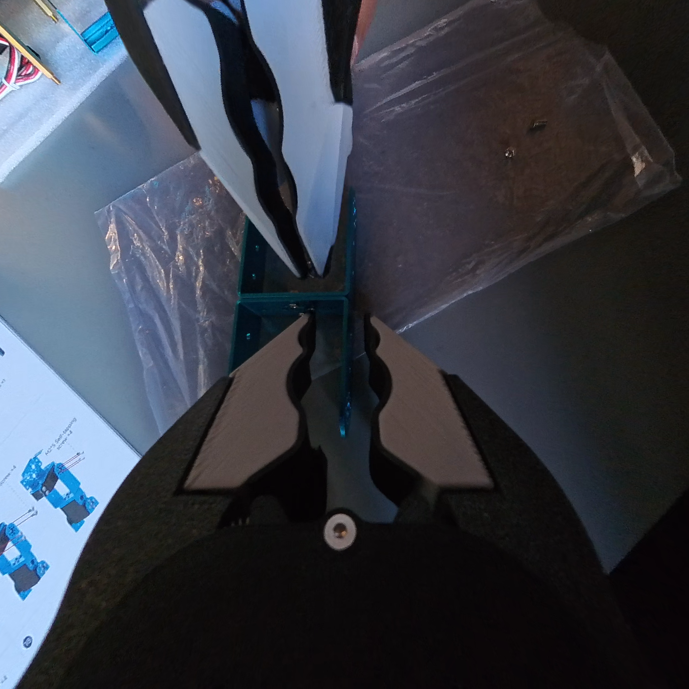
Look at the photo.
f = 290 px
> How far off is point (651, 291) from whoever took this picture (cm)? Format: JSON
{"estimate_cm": 13.9}
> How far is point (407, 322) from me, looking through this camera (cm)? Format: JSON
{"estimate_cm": 15.4}
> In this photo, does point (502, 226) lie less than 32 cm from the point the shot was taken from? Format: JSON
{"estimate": true}
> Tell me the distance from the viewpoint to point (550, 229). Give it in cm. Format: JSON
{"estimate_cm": 15.1}
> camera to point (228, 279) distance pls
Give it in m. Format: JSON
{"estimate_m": 0.175}
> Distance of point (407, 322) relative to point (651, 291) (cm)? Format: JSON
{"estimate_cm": 11.5}
